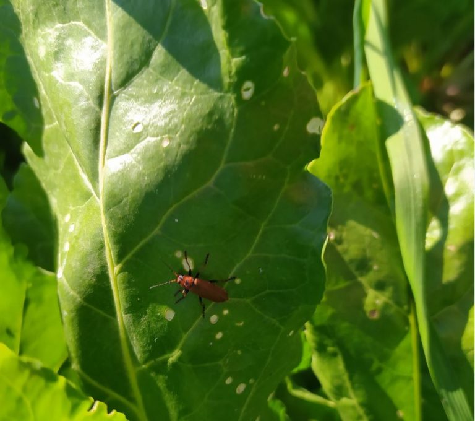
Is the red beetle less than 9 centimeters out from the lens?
No
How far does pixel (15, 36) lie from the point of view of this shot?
21.0 centimeters
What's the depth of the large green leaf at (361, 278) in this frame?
21.8 centimeters
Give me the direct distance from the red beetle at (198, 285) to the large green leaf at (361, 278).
4.6 centimeters
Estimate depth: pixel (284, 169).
19.6 centimeters
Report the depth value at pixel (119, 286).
20.1 centimeters
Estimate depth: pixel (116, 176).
19.6 centimeters
